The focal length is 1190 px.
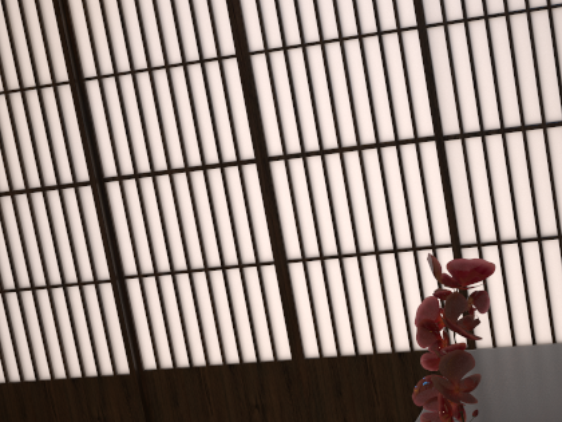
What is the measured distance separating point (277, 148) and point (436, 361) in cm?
493

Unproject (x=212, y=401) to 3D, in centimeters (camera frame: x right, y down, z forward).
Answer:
(-26, 72, 455)

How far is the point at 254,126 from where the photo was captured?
424cm

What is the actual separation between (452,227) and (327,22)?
2.39 m

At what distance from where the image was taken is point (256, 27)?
6.36 m

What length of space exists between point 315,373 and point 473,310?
9.47 ft

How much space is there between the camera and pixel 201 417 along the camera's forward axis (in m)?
4.58

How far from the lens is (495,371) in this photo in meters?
2.24

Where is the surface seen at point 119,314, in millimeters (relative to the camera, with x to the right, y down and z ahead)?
(-608, 391, 4568)

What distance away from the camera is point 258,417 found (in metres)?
4.49

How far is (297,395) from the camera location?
4420 mm

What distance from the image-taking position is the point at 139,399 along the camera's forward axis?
4.62 m

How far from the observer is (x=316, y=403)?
4.40 metres

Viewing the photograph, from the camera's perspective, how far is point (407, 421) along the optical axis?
14.1ft

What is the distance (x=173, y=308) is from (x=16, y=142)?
248 centimetres

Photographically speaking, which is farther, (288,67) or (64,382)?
(64,382)

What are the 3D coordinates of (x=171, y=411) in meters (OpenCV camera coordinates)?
(-0.42, 0.77, 4.62)

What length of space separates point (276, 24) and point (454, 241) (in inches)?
102

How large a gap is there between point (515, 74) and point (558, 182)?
6.17ft
